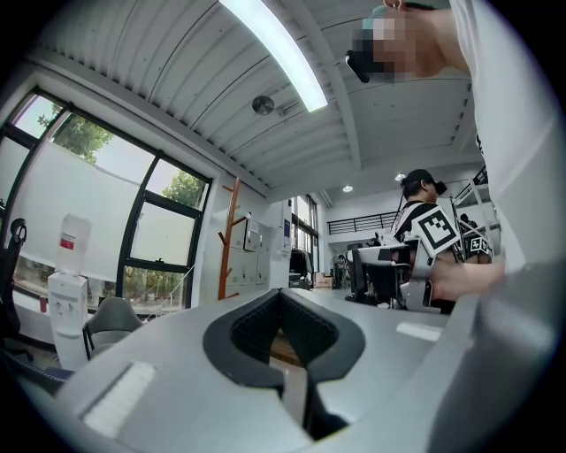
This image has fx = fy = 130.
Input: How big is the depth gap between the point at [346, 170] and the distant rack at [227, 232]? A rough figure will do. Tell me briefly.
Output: Close to 1.5 meters.
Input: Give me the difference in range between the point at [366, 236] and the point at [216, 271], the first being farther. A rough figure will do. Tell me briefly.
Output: by 5.3 meters
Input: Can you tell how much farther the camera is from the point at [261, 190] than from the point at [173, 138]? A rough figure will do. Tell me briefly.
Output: The gap is 1.5 meters.
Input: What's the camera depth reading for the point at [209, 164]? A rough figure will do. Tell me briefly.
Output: Somewhere near 1.8 meters.
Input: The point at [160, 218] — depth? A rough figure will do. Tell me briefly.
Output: Depth: 1.4 meters.
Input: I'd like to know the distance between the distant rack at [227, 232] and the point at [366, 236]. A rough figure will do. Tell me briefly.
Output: Around 7.8 meters.
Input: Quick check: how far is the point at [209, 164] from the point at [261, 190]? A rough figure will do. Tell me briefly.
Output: Around 1.2 meters, point to point.
